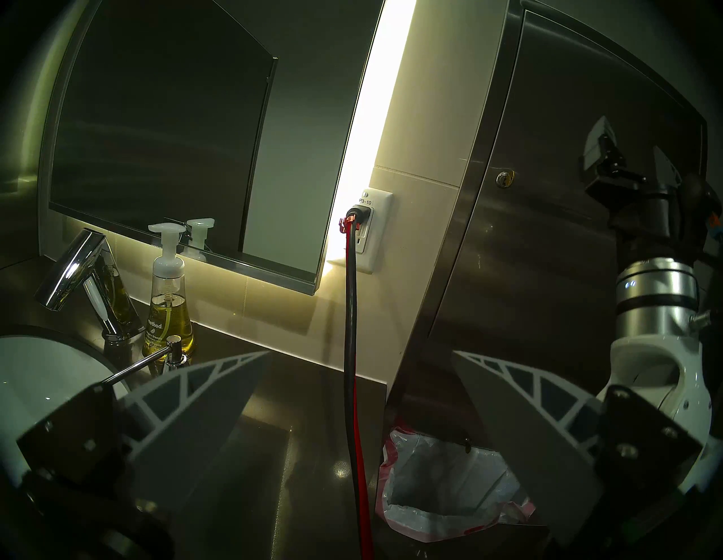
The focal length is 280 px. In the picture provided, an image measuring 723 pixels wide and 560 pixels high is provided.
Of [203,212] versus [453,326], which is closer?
[203,212]

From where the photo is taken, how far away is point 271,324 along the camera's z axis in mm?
466

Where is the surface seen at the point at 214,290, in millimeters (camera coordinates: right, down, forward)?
(-256, 15, 464)

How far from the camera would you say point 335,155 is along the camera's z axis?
32.4cm

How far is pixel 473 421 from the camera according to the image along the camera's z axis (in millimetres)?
518

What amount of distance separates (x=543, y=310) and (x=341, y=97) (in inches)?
16.02

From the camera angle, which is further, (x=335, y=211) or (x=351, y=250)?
(x=335, y=211)

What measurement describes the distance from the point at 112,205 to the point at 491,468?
92.4 cm

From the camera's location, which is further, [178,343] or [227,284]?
[227,284]

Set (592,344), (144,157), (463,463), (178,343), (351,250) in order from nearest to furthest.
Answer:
(351,250) → (178,343) → (144,157) → (592,344) → (463,463)

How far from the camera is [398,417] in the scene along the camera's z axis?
0.529 metres

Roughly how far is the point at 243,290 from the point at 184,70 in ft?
1.128

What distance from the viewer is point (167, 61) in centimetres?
31.3

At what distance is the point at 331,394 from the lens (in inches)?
16.51

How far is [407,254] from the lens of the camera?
40.1cm

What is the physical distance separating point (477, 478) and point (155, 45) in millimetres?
1041

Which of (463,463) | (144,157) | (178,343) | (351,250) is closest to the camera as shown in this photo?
(351,250)

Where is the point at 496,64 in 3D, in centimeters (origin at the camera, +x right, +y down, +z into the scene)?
(17.9, -28.5, 31.0)

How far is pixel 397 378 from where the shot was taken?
0.461 m

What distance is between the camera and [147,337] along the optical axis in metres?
0.374

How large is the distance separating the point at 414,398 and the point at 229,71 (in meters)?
0.576

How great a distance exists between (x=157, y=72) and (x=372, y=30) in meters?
0.315

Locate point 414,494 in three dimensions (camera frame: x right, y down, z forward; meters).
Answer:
(0.129, 0.512, 0.599)
